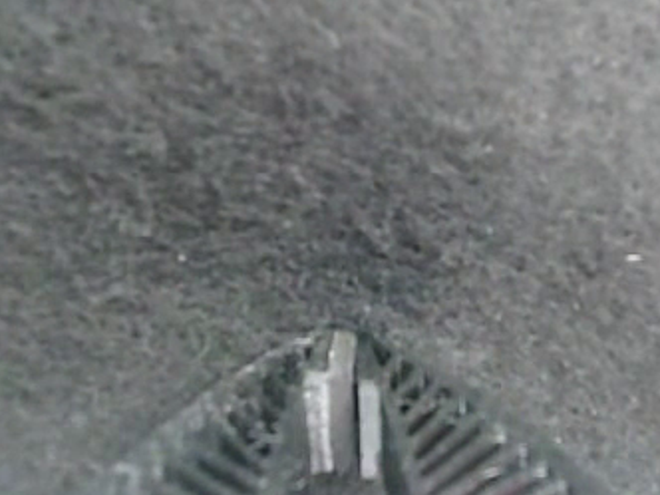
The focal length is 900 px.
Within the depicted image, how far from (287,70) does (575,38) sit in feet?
0.106

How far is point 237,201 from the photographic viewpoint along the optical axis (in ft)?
0.350

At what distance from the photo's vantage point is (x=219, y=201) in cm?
10.7

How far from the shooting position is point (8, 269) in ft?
0.366

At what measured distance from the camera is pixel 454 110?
10.0 cm

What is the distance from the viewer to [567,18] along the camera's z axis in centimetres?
9.7

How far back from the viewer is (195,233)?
108mm

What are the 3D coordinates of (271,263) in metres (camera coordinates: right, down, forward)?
(-0.007, 0.002, 0.109)

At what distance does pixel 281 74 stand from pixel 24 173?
0.032 metres

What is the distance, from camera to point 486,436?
0.314 feet

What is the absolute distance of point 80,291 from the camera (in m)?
0.112

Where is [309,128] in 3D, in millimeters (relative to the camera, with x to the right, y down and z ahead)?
(-2, -14, 103)

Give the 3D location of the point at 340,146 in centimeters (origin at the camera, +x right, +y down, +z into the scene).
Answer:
(0.1, -1.2, 10.3)

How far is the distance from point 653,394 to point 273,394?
4.7 cm

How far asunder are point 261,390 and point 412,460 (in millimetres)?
20

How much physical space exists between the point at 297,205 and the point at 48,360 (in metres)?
0.036

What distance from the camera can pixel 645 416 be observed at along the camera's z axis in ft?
0.366
